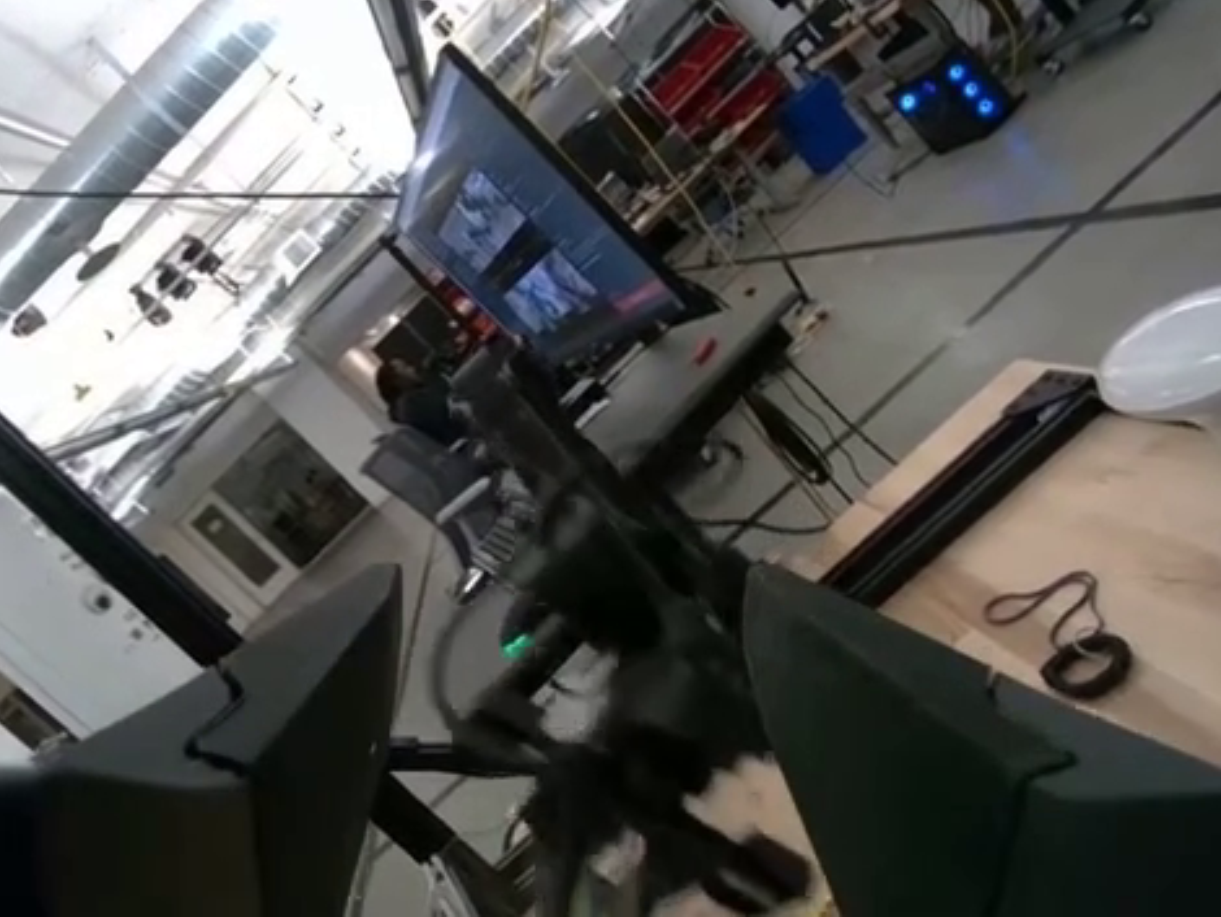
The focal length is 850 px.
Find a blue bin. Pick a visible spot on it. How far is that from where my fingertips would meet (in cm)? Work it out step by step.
Where the fingertips would meet: at (575, 597), depth ≈ 10.9 cm
Blue bin: at (819, 125), depth ≈ 503.2 cm
Forward = object depth - fingertip depth = 503.2 - 10.9 = 492.3 cm
Right of the fingertips ≈ 194.4 cm
Down from the fingertips ≈ -198.6 cm
Distance = √(forward² + right² + down²) = √(492.3² + 194.4² + (-198.6)²) = 565.3 cm
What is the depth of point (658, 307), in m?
1.12
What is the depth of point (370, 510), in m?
5.05
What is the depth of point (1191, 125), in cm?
289.6
